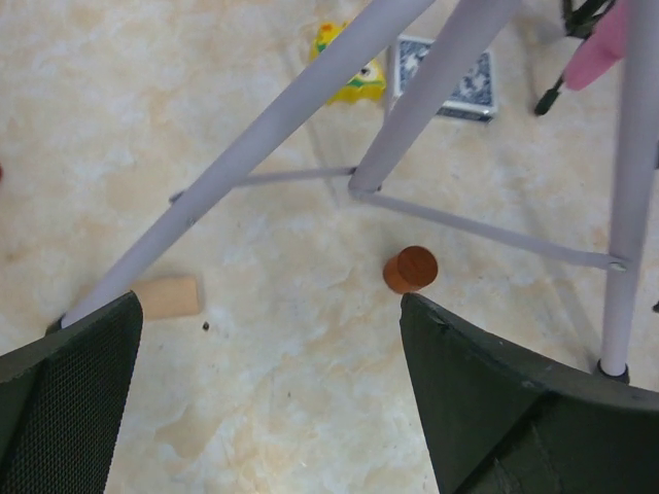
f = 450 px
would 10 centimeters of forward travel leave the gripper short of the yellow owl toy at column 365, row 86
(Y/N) Y.
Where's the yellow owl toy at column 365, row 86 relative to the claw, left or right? right
